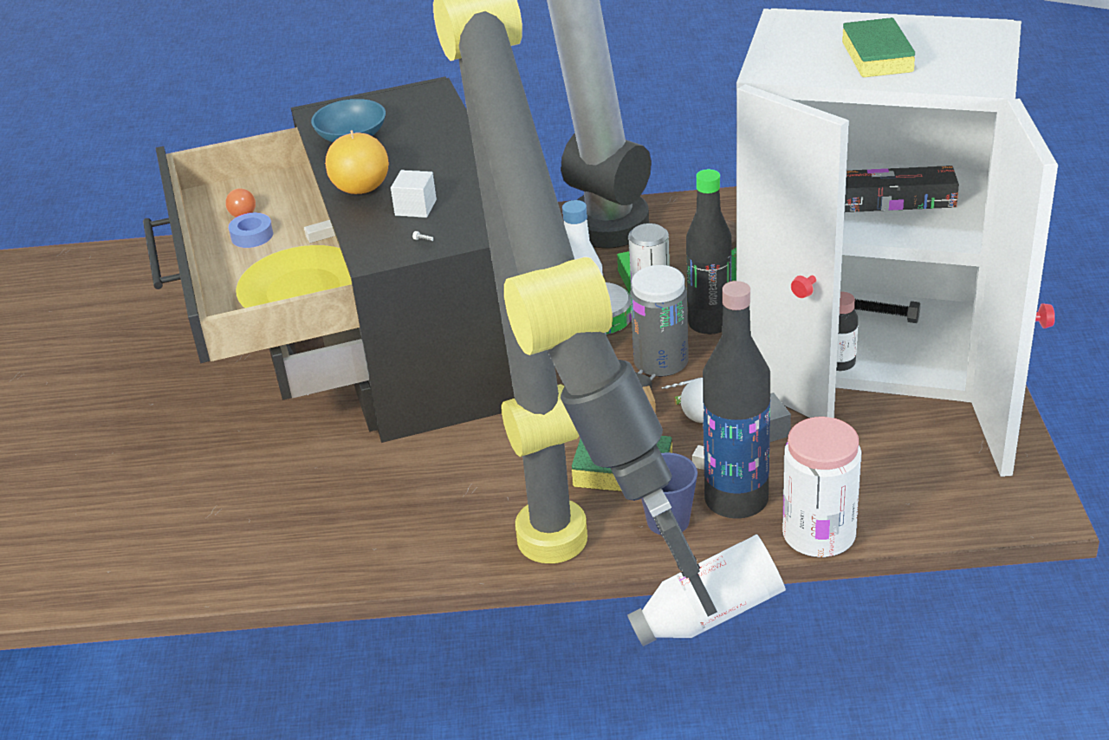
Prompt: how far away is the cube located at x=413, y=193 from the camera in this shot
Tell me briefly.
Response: I'd say 189 centimetres.

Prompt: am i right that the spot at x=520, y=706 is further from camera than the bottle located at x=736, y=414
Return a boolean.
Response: true

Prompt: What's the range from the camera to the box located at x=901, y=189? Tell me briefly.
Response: Looks like 189 centimetres.

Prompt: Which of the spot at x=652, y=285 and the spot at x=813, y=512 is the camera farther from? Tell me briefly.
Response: The spot at x=652, y=285 is further.

